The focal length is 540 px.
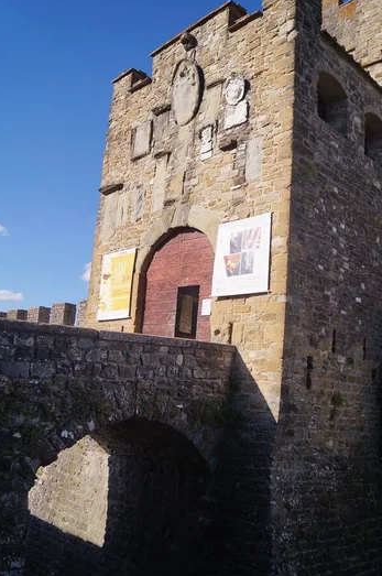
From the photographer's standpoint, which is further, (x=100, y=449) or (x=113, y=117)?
(x=113, y=117)

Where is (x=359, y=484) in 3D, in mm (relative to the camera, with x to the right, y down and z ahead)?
(2335, 2717, 7383)

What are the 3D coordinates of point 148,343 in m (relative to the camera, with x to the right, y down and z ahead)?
(-0.49, 0.63, 6.09)

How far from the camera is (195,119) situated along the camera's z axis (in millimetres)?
8666

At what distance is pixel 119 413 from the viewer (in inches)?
225

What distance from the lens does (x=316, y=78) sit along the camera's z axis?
769 centimetres

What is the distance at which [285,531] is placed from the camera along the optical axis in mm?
6113

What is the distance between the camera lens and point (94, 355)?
558 cm

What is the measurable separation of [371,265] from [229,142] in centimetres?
297

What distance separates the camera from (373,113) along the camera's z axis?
9.05 m

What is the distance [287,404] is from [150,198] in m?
4.44

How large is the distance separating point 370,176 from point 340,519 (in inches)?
207

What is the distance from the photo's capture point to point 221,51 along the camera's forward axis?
8484 millimetres

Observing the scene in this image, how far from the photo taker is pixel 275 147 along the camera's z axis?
727 centimetres

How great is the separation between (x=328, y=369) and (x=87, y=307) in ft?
16.0

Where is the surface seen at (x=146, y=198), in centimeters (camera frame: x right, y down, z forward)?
(-76, -155, 931)

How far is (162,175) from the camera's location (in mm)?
9070

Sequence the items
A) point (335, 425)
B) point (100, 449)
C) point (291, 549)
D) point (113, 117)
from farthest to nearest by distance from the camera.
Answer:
point (113, 117)
point (100, 449)
point (335, 425)
point (291, 549)

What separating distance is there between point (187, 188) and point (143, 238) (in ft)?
4.05

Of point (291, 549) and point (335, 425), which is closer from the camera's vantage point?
point (291, 549)

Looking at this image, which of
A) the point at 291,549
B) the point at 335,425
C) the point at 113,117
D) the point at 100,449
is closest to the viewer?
the point at 291,549

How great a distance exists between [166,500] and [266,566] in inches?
73.0

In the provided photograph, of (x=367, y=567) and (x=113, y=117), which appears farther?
(x=113, y=117)
